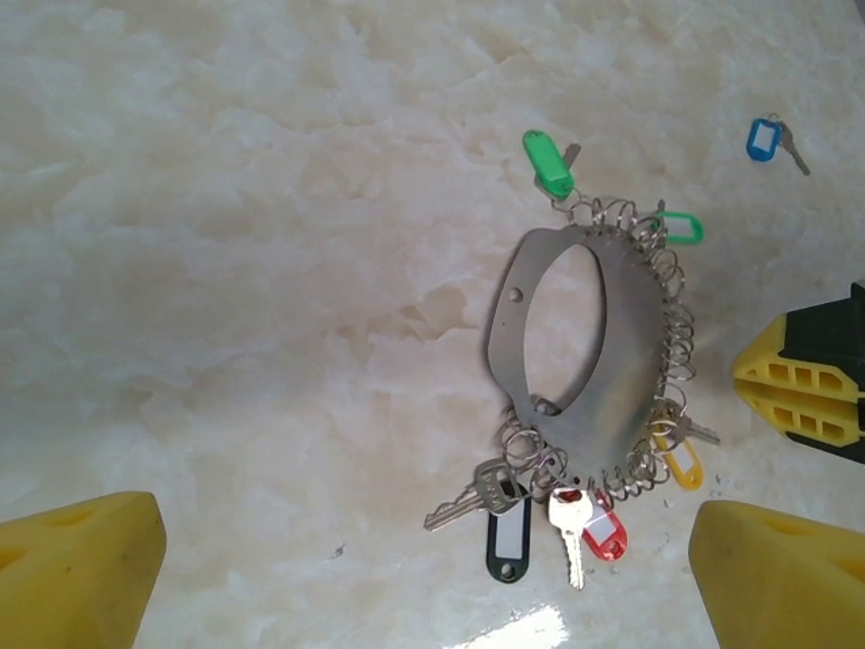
<question>quick one: does the red tag at x=604, y=534 have to move left or right to line up with the gripper?</question>
<answer>left</answer>
<question>To avoid the black tag at x=507, y=544, does the gripper go right or left?</question>
<answer>left</answer>
<question>Quick check: if the gripper pushes 9 cm straight ahead, do the fingertips stop short of the red tag at x=604, y=534? Write 1 for yes and 0 for no.</question>
<answer>1</answer>
